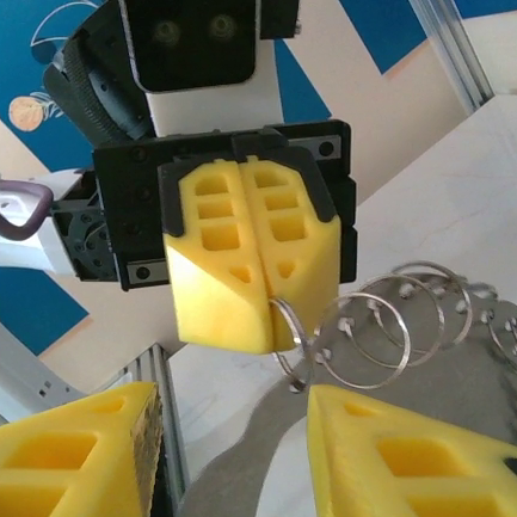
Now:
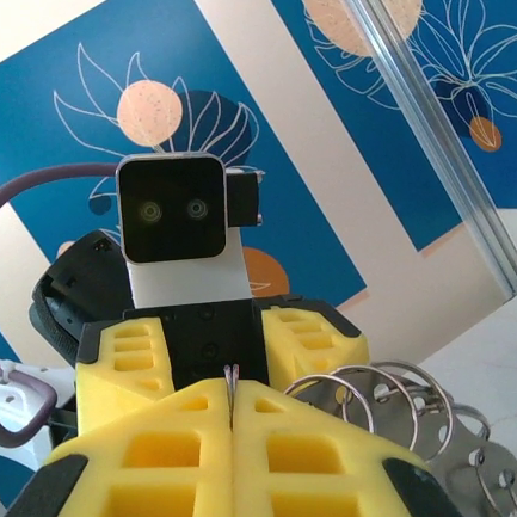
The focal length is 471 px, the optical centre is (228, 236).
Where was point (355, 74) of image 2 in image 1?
out of view
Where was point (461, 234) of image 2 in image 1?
[425, 52]
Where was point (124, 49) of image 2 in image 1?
out of view
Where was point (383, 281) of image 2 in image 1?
[348, 109]
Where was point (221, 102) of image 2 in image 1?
out of view
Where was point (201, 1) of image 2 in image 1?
out of view
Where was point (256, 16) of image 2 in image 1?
out of view
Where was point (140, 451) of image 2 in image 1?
on the gripper
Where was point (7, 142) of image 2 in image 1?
out of view
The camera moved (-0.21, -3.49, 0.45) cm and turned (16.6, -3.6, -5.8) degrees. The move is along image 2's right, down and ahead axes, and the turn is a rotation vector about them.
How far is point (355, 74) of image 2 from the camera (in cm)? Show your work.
Match in image 1: out of view, so can't triangulate
Estimated depth: about 77.2 cm
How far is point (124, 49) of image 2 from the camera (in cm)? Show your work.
Match in image 1: out of view, so can't triangulate
Estimated depth: about 72.2 cm
